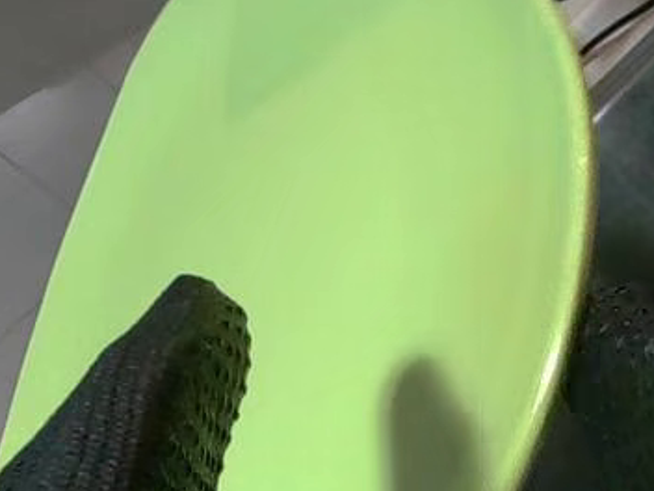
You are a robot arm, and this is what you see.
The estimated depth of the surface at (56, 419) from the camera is 2.8 inches.
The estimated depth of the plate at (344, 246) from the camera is 6.6 inches.
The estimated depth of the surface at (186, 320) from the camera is 3.5 inches.
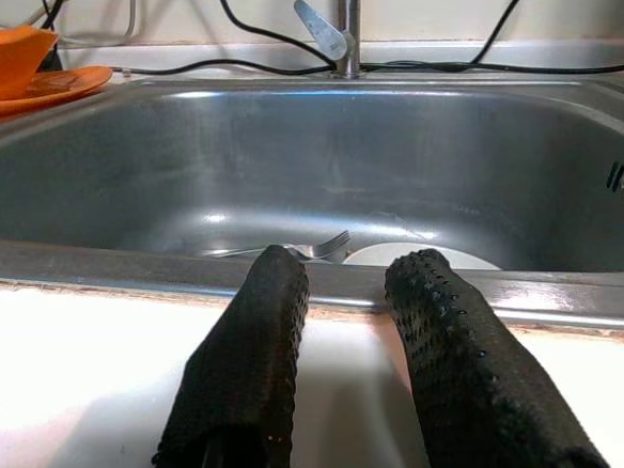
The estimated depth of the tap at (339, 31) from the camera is 18.8 inches.
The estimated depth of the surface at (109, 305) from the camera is 5.1 inches.
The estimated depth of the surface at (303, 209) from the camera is 20.9 inches.
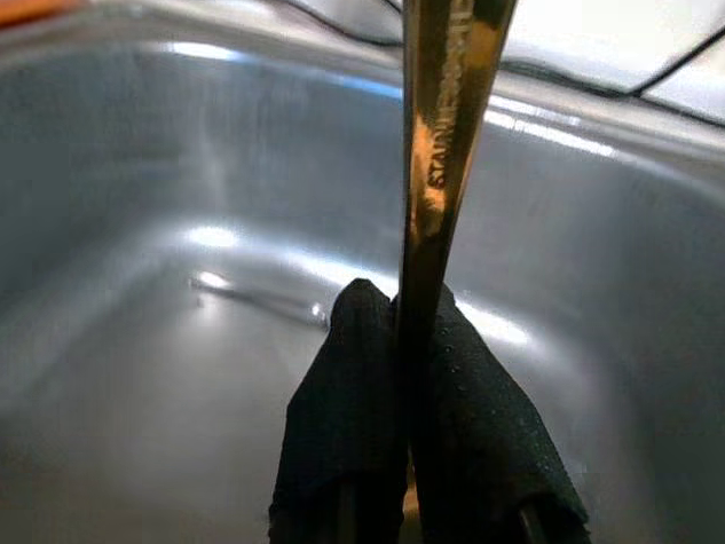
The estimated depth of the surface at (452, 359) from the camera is 2.7 inches.
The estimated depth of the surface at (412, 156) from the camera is 2.3 inches.
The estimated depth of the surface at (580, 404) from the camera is 13.7 inches.
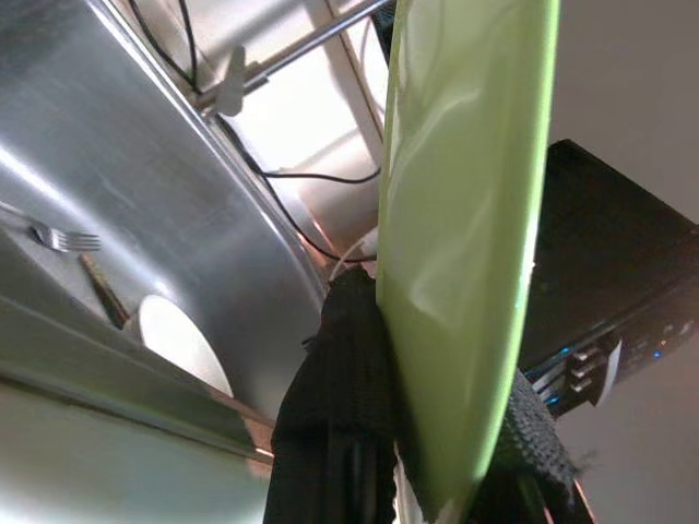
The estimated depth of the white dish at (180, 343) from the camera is 19.0 inches.
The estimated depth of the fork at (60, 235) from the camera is 17.4 inches.
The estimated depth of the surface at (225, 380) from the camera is 21.2 inches.
